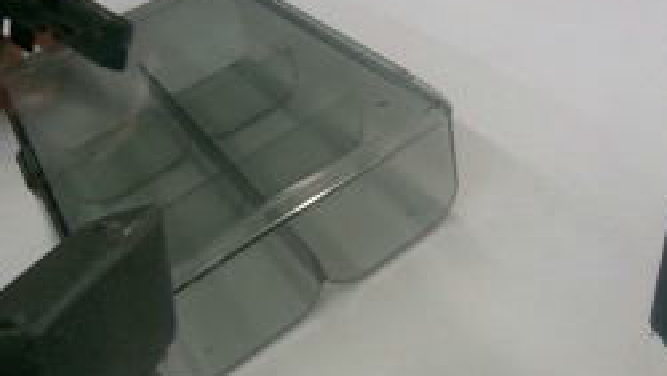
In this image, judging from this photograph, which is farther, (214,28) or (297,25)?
(214,28)

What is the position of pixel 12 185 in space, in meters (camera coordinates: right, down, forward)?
(-0.162, -0.001, 0.306)

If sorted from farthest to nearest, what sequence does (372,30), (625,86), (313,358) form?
(372,30)
(625,86)
(313,358)

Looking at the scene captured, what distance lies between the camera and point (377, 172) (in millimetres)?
190

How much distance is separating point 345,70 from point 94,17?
0.147 meters

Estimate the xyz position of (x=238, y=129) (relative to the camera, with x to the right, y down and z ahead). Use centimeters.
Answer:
(-4.4, -2.7, 27.7)

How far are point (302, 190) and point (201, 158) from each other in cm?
9.8

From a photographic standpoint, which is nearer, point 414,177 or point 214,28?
point 414,177

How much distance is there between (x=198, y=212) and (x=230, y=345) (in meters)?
0.069

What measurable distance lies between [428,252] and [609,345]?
2.64 inches

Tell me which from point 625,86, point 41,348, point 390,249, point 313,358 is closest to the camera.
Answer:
point 41,348

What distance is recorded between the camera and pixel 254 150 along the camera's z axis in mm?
264

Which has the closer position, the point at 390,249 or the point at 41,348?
the point at 41,348

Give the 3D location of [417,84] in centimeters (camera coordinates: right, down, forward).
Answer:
(2.9, -3.5, 20.1)

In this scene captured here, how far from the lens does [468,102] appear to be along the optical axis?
0.262 meters

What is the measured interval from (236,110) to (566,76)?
155 millimetres

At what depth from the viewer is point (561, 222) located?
0.199 meters

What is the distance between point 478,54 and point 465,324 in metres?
0.156

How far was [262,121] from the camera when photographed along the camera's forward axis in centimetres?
27.8

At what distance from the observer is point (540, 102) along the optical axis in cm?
25.0

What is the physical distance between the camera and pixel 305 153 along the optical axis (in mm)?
256

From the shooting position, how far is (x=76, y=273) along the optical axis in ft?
0.253

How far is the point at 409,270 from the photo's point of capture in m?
0.199
